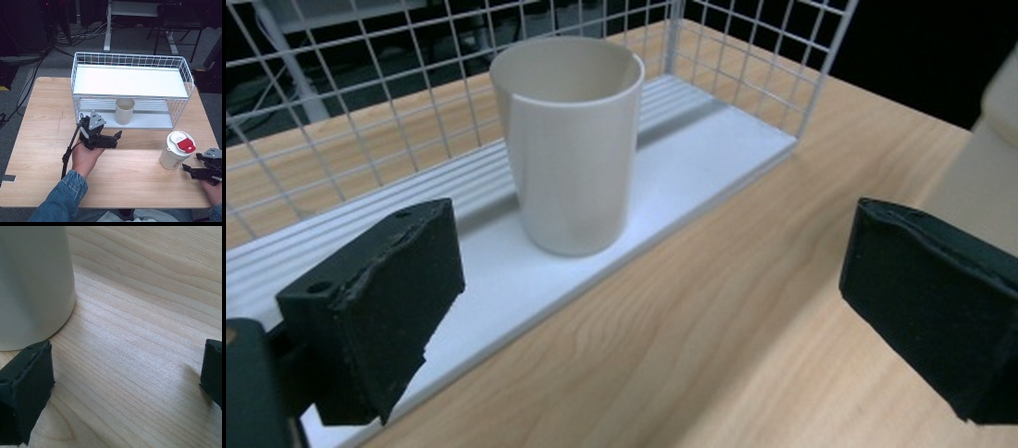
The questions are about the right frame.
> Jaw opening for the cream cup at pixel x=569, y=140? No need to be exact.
Approximately 7 centimeters.
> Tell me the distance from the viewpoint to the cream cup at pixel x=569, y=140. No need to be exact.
Approximately 19 centimeters.
